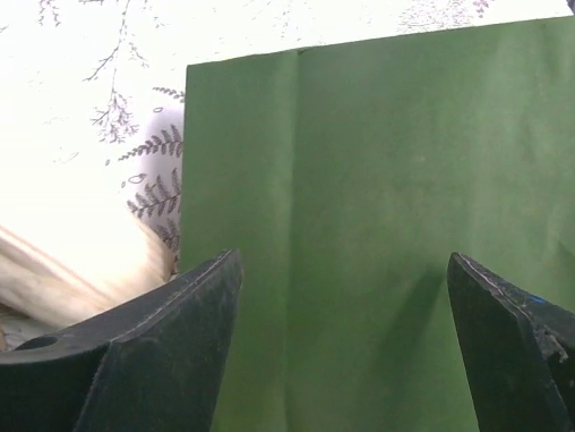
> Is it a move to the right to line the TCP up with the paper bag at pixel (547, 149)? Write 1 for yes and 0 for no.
1
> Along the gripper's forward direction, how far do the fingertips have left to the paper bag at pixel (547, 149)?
around 3.5 centimetres
